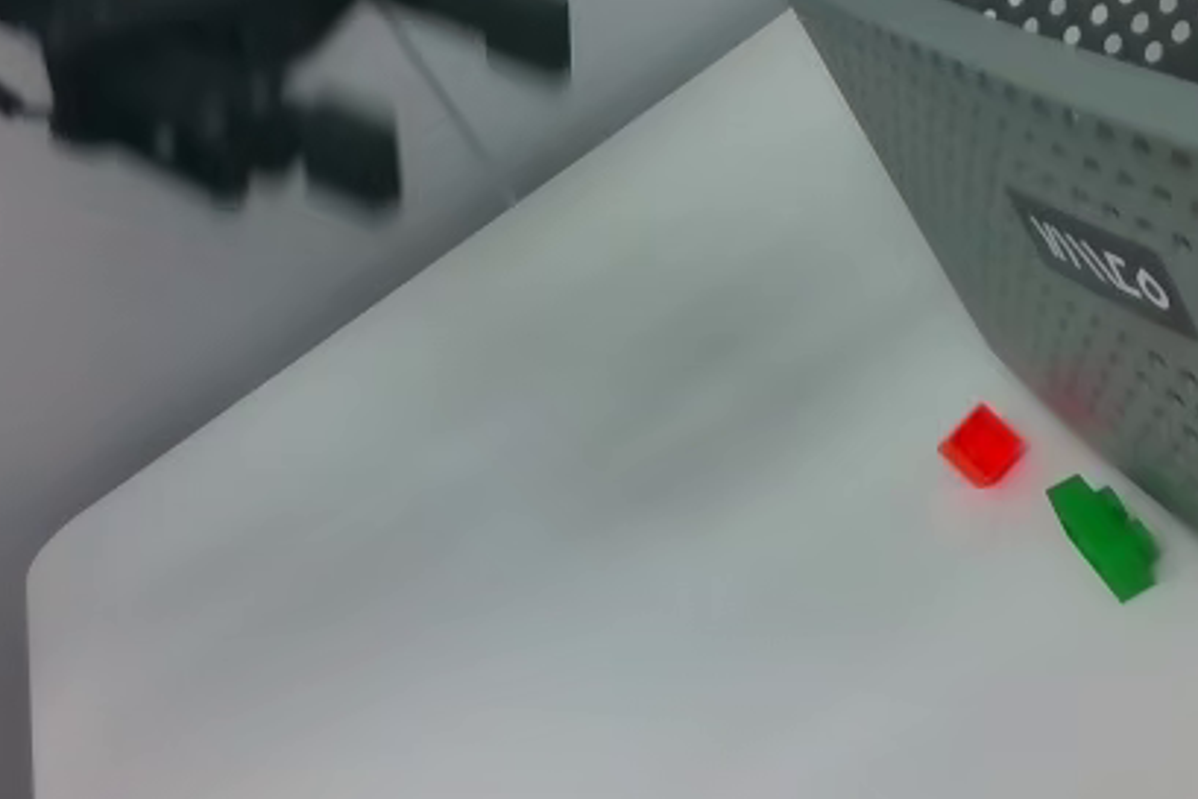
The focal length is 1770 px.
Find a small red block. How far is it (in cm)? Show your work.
Position in the image: (982, 449)
Opposite edges: (960, 424), (1010, 474)
Size in pixels = sqrt((1010 - 960)^2 + (474 - 424)^2) = 71 px
Actual size ≈ 1.8 cm
Depth = focal length * actual size / size in pixels = 1770 * 1.8 / 71 = 44.9 cm
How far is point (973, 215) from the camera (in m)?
0.408
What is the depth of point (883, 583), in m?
0.467
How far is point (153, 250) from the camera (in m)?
0.777
